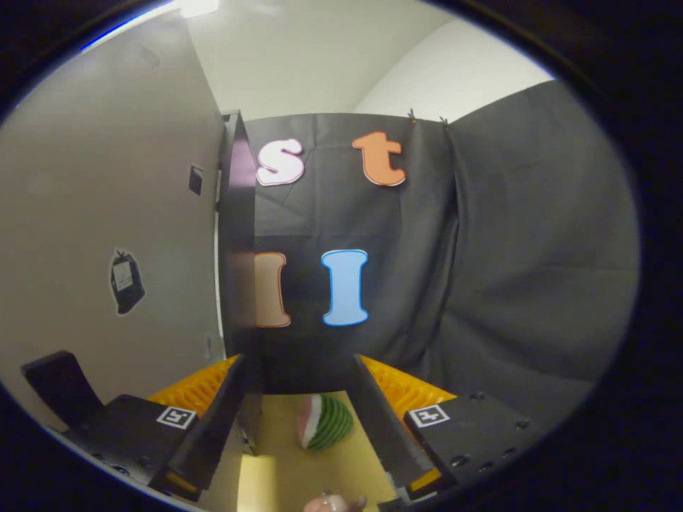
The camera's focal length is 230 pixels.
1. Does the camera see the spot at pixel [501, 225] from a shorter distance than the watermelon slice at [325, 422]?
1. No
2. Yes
1. No
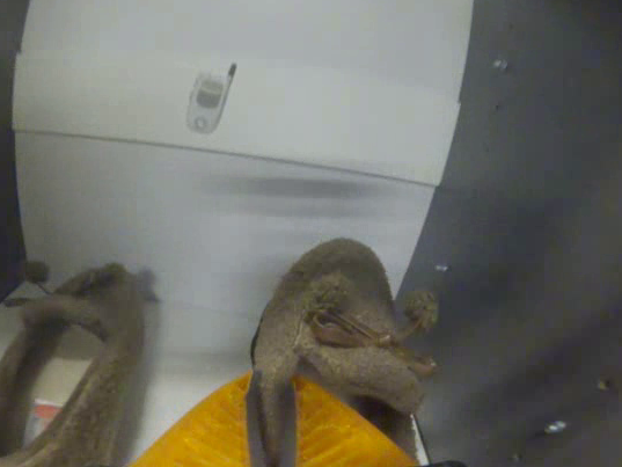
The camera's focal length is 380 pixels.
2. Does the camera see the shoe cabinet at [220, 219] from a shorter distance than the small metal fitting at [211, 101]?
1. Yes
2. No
2. No
